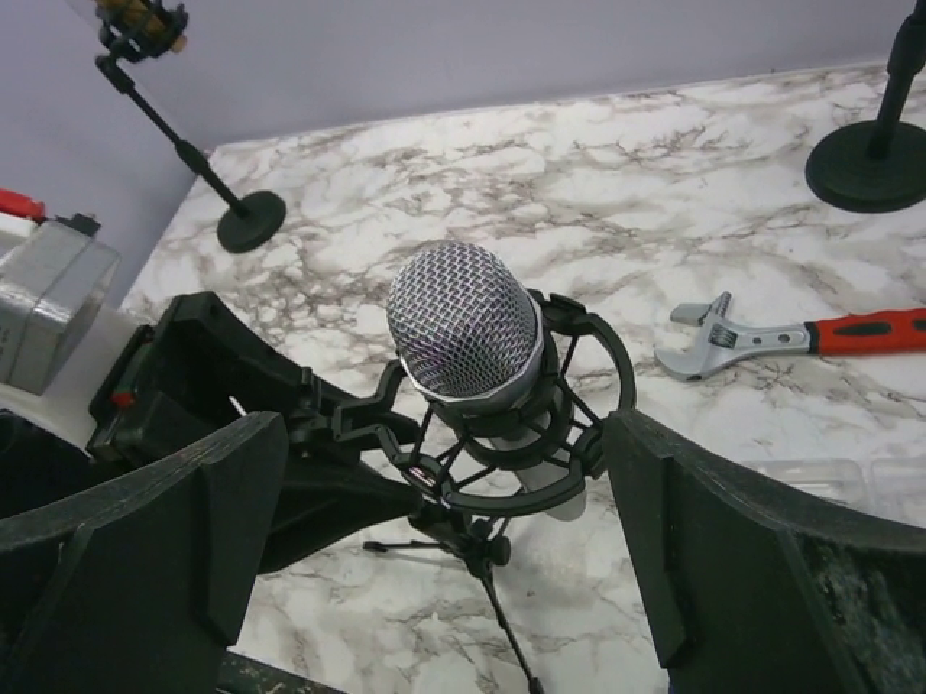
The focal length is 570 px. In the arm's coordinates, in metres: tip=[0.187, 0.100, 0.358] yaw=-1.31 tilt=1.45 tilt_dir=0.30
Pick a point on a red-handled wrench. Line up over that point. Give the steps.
Red-handled wrench: at (782, 336)
Where the gripper would land: (605, 611)
Error right in the image ≈ 0.181 m
Error up in the image ≈ 0.204 m
Image right, in the arm's axes = (cos(yaw), sin(yaw)) = (cos(-1.31), sin(-1.31)) = (0.258, -0.966)
Image up, in the arm's axes = (-sin(yaw), cos(yaw)) = (0.966, 0.258)
Move = error right * image right + error up * image up = 0.181 * (0.258, -0.966) + 0.204 * (0.966, 0.258) = (0.244, -0.122) m
Target = tip + move = (0.187, 0.100) + (0.244, -0.122) = (0.431, -0.022) m
Length of the move = sqrt(0.244^2 + (-0.122)^2) = 0.273 m
Lined up before moving (within 0.02 m)? 0.273 >= 0.02, so no
